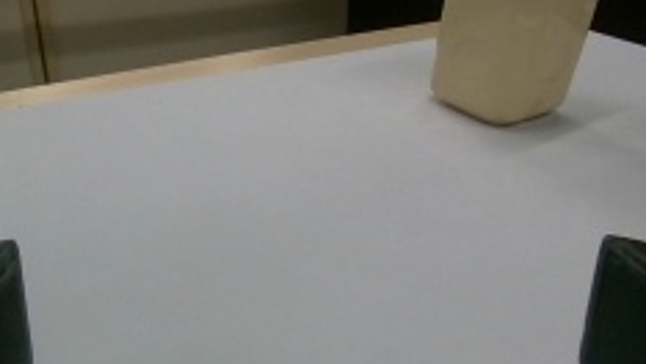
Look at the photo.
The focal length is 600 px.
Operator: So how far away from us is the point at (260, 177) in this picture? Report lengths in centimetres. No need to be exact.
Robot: 36 centimetres
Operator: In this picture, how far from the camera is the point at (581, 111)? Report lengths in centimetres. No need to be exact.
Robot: 50 centimetres
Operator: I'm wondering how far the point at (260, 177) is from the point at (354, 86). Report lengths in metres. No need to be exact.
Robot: 0.17 metres
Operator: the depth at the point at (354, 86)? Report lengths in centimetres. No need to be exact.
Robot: 51 centimetres
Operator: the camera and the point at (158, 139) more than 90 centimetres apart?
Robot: no
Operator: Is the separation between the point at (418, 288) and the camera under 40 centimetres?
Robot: yes
